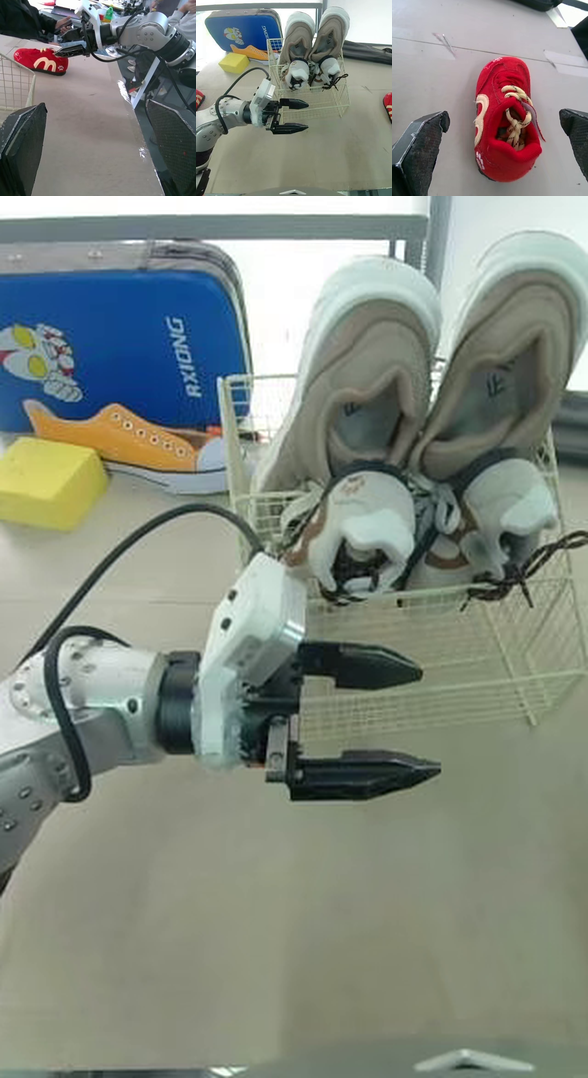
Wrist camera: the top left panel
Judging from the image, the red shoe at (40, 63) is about 6.2 inches long.
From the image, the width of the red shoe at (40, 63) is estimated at 2.6 inches.
